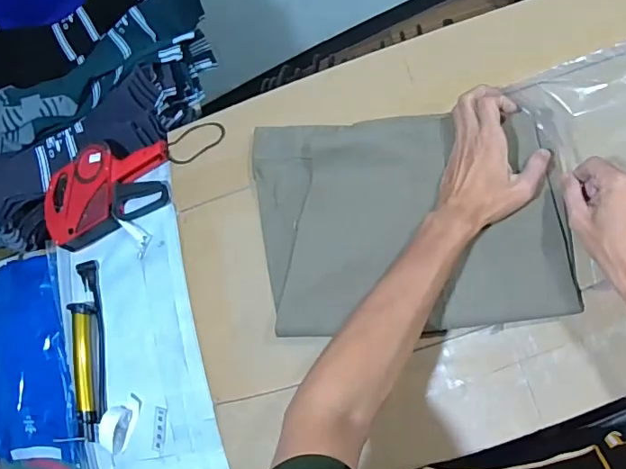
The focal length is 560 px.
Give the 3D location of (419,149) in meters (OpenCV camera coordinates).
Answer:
(0.120, -0.096, 0.612)

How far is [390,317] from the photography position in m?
0.487

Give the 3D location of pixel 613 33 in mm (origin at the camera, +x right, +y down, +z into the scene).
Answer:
(379, -254, 597)

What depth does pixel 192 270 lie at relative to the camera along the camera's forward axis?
2.351 feet

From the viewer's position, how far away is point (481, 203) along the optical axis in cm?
54.4

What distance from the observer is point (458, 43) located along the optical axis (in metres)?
0.664

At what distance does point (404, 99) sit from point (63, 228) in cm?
52.7

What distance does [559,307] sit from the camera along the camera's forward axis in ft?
1.746

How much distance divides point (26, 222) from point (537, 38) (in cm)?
86.4

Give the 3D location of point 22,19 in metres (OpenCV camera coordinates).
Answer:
(-0.811, -0.500, 1.249)

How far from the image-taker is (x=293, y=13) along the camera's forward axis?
172.9 centimetres

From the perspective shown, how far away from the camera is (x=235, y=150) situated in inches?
28.70

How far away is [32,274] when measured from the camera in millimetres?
837

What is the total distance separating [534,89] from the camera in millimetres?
603
